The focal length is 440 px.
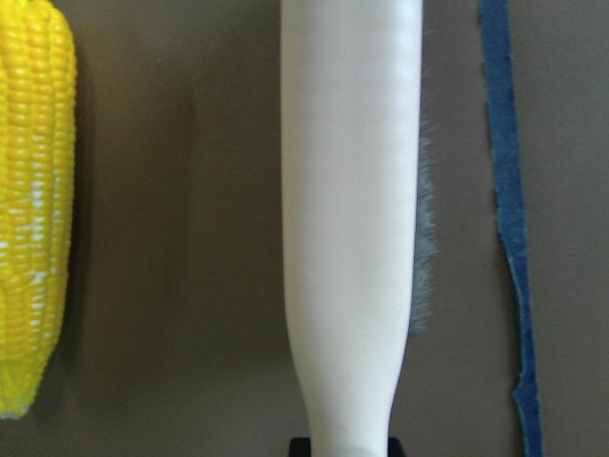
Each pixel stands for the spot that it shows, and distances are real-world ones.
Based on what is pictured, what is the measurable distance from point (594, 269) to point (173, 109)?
7.15 inches

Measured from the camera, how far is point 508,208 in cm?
16.8

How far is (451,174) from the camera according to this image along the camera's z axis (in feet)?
0.558

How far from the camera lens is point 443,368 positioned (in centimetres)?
18.0

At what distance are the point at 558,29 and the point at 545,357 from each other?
0.402 feet

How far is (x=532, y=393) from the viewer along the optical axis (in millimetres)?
174

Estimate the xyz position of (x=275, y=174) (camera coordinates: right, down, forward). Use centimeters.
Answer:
(-1.3, -2.2, 18.7)

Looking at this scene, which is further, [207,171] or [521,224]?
[207,171]

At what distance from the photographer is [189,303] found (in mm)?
203

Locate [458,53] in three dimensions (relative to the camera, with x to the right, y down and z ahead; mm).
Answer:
(57, -65, 165)

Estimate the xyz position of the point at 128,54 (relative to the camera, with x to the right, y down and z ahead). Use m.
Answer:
(-0.078, -0.076, 0.195)

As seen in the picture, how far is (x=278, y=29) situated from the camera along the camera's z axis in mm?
179

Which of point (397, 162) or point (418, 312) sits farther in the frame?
point (418, 312)

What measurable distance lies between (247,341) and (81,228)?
0.097 meters

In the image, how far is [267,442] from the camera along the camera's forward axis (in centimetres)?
20.2

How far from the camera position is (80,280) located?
21.4cm

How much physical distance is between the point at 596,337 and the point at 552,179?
0.063m

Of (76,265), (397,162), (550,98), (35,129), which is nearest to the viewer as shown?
(397,162)

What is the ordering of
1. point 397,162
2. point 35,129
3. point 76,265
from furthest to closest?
point 76,265 → point 35,129 → point 397,162

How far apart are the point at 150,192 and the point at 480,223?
0.466ft

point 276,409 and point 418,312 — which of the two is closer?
point 418,312

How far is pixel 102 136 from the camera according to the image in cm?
20.2
